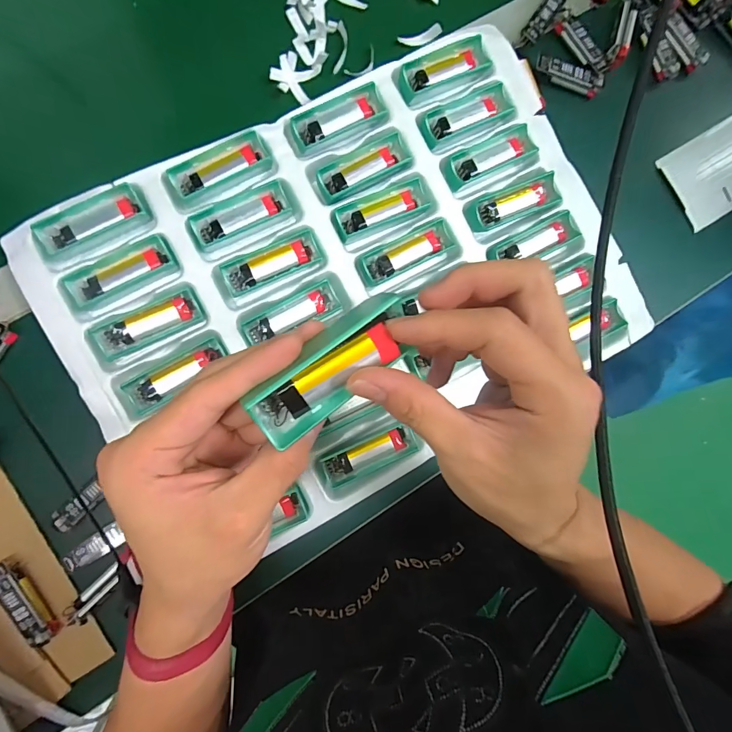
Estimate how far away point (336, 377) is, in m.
0.167
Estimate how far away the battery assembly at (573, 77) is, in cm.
38.3
